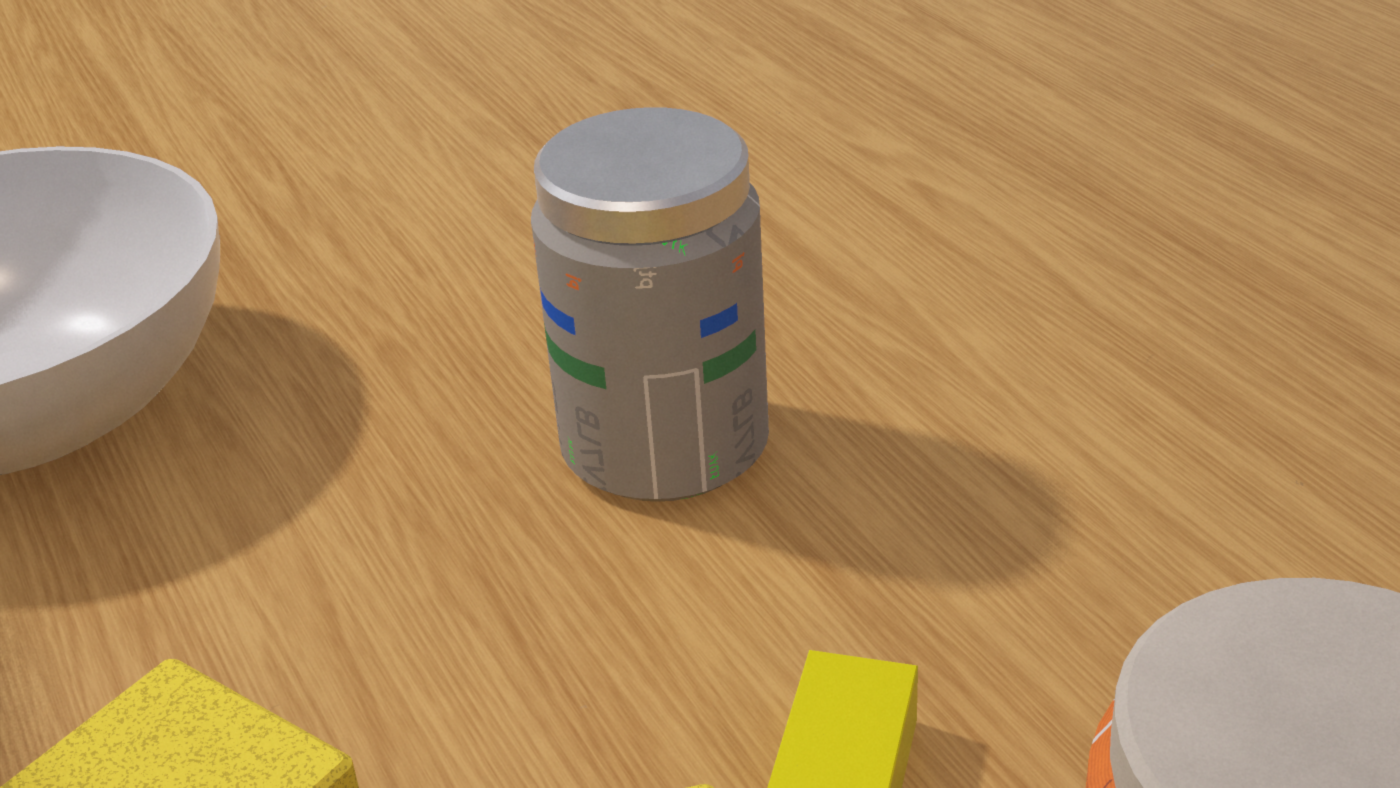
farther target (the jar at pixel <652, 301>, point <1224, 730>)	The jar at pixel <652, 301>.
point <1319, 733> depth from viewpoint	0.300 m.
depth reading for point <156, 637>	0.542 m.
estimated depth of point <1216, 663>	0.315 m.
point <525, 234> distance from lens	0.736 m.
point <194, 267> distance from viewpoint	0.601 m.
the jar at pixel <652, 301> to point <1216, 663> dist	0.253 m.
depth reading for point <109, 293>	0.687 m.
